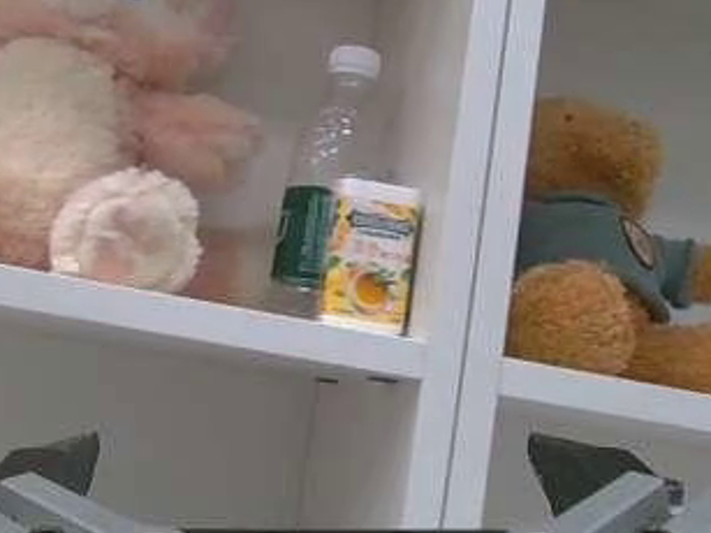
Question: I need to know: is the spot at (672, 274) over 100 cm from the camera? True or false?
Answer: false

